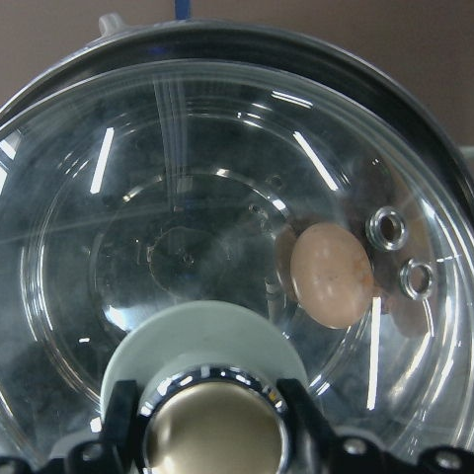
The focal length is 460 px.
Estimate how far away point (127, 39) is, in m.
0.172
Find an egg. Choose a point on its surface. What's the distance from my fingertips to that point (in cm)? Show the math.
Where the fingertips would meet: pixel (206, 405), depth ~ 16.0 cm
Egg: pixel (331, 269), depth ~ 24.0 cm
Forward = object depth - fingertip depth = 24.0 - 16.0 = 8.0 cm
Right of the fingertips ~ 7.1 cm
Down from the fingertips ~ -4.2 cm
Straight-line distance = sqrt(forward**2 + right**2 + down**2) = sqrt(8.0**2 + 7.1**2 + (-4.2)**2) = 11.5 cm
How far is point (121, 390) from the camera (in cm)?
14.6
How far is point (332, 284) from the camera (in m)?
0.239
